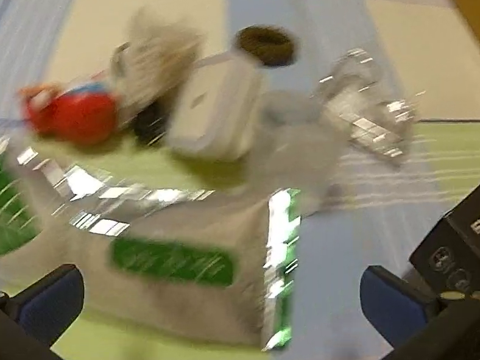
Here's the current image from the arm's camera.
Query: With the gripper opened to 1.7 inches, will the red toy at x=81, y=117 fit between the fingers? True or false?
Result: True.
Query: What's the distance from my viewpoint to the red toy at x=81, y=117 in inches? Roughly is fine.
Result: 11 inches.
